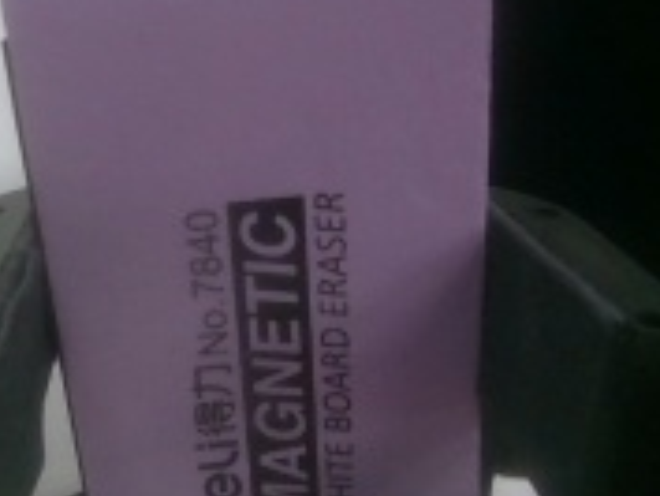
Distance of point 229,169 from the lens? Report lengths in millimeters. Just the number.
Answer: 84
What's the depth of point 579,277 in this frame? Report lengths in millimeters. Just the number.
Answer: 81
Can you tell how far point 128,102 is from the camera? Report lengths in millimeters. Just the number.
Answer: 80
